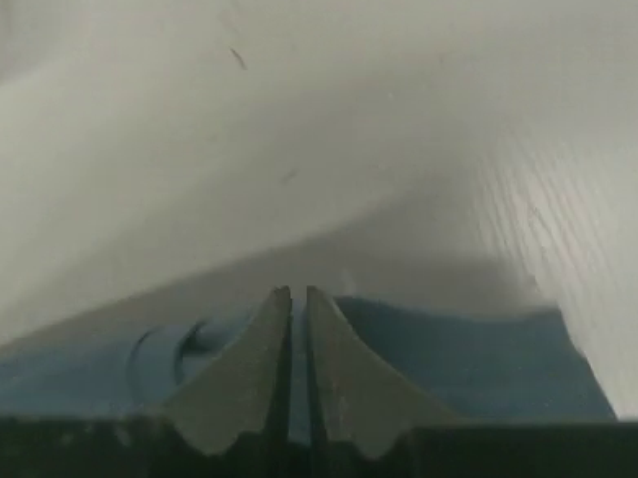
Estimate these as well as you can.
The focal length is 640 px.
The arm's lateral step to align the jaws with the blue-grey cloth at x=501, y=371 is 9.8 centimetres right.
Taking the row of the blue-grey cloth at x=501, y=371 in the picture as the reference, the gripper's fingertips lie above it.
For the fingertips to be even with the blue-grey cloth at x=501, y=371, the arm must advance 6.0 centimetres.
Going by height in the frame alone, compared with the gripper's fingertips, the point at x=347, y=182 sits higher.
